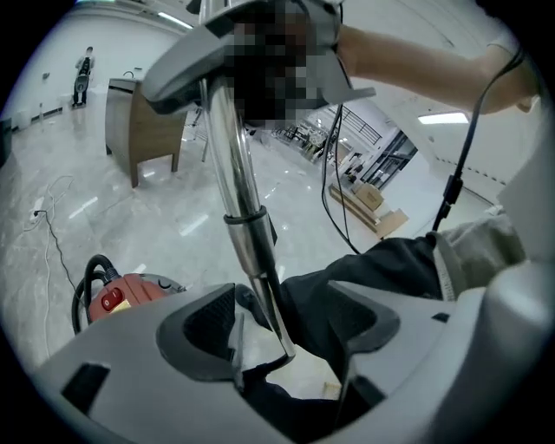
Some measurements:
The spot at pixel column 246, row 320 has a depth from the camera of 61 centimeters.
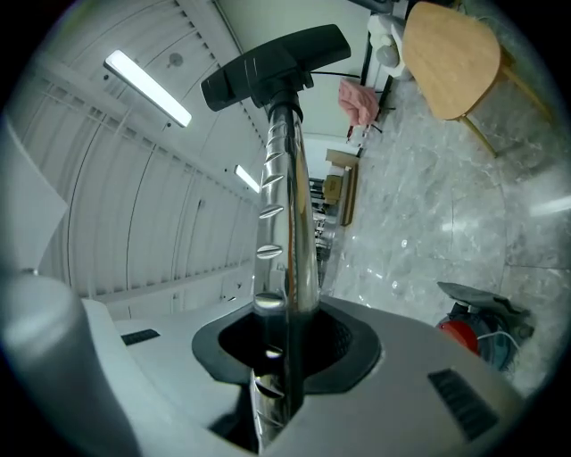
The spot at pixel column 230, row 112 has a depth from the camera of 219 centimeters.
